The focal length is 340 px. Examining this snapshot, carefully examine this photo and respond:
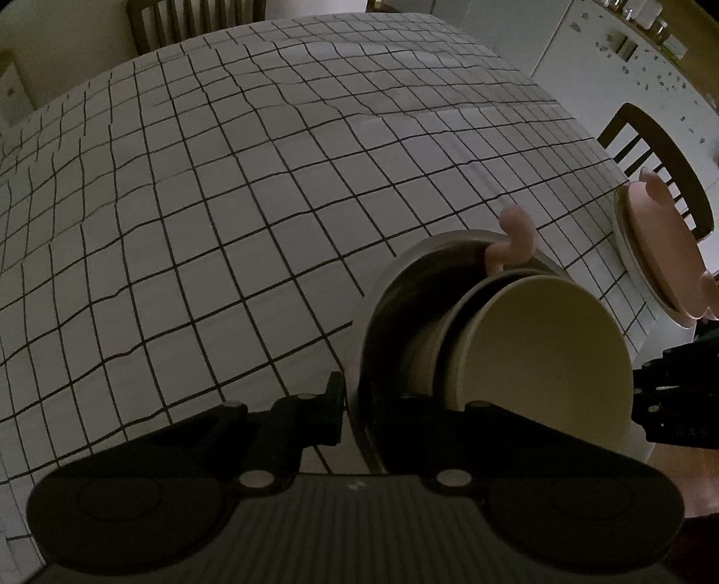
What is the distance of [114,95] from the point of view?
295 millimetres

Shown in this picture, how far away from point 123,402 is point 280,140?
262mm

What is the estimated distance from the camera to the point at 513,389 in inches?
6.71

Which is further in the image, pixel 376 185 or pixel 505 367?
pixel 376 185

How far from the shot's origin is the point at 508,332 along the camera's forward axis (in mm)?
171

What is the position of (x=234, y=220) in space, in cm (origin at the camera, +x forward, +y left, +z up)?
(24.8, 9.6, 6.2)

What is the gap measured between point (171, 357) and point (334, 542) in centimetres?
19.8

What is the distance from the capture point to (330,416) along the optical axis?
10.2 cm

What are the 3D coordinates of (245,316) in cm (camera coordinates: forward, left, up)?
(22.1, 7.5, -1.2)

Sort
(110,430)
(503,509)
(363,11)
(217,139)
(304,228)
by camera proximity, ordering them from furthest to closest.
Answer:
(363,11), (217,139), (304,228), (110,430), (503,509)

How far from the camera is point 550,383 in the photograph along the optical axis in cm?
16.6

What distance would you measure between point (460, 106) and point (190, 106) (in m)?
0.33

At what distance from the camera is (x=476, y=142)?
34.0cm

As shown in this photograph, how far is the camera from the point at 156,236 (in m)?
0.23

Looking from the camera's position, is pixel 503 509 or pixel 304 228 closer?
pixel 503 509

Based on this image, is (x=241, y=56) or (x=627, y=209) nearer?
(x=627, y=209)

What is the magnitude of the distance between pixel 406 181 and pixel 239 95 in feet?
0.71

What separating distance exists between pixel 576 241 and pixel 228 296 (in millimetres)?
346

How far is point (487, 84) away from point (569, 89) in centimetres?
179.0

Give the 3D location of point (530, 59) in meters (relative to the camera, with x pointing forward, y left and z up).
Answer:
(1.560, -1.130, 1.556)

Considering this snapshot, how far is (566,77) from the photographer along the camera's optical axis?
1.43m

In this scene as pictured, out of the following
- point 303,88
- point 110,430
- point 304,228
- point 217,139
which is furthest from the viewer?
point 303,88

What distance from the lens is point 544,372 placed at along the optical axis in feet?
0.55
